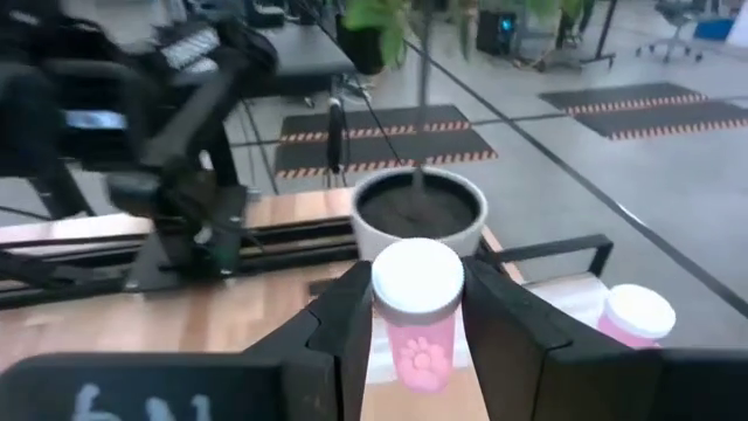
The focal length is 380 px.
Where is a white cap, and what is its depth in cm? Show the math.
Position in the image: (639, 311)
Endpoints: (629, 332), (651, 290)
Size in the image = √((651 − 629)² + (332 − 290)²) = 47 px
Actual size ≈ 2.2 cm
Distance = focal length × actual size ÷ size in the image = 380 × 2.2 ÷ 47 = 17.8 cm
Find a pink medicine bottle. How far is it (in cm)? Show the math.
Position in the image: (416, 267)
Endpoints: (381, 315), (454, 315)
Size in the image = 454 − 381 = 73 px
Actual size ≈ 2.1 cm
Distance = focal length × actual size ÷ size in the image = 380 × 2.1 ÷ 73 = 10.9 cm
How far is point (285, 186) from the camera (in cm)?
217.8
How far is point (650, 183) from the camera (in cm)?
217.7
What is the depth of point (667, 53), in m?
4.32
